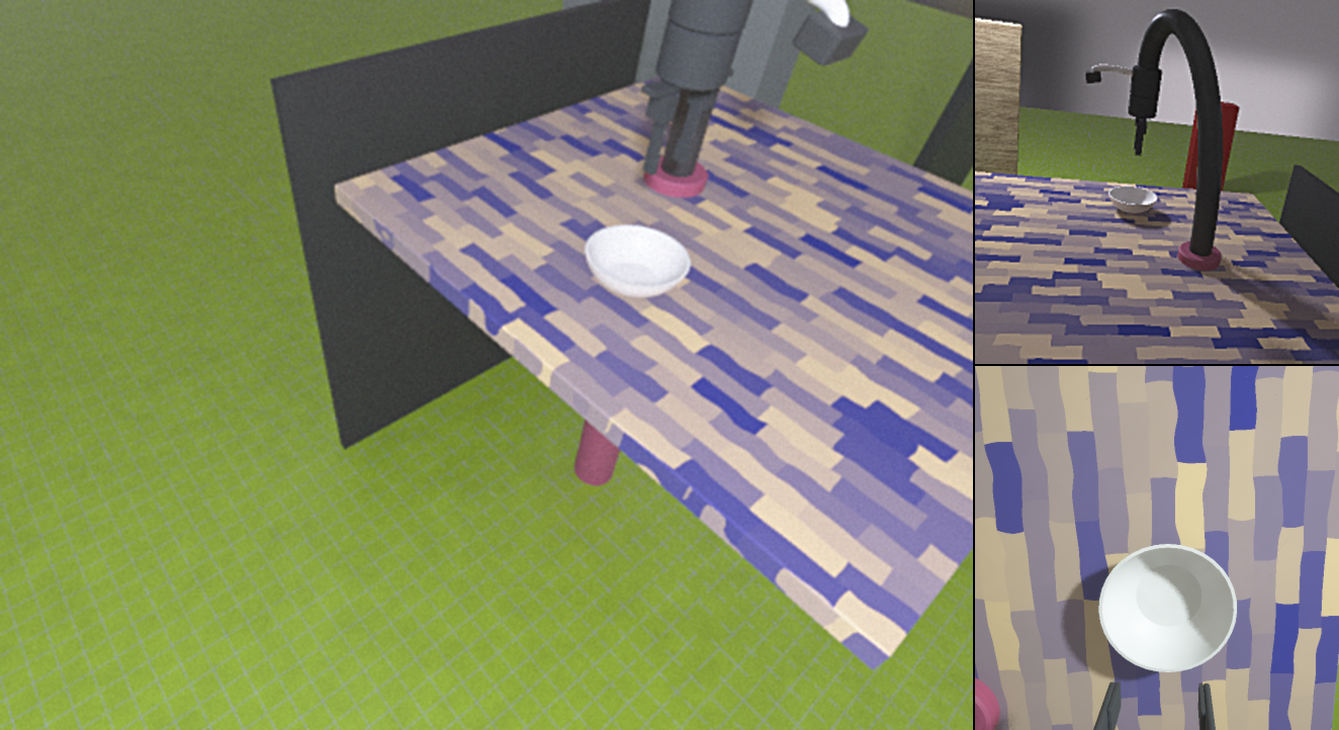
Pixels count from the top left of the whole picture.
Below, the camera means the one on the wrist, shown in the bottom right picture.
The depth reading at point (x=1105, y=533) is 0.310 meters.
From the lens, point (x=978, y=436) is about 0.296 meters away.
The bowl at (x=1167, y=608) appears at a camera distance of 0.320 meters.
